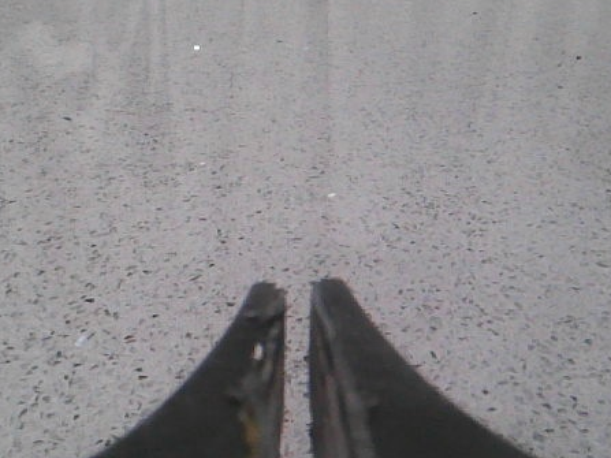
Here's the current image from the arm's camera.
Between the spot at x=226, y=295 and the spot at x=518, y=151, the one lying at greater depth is the spot at x=518, y=151.
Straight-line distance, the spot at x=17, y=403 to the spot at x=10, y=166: 14 centimeters.
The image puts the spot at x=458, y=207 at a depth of 29 centimeters.
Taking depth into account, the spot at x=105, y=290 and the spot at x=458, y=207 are 15 centimeters apart.
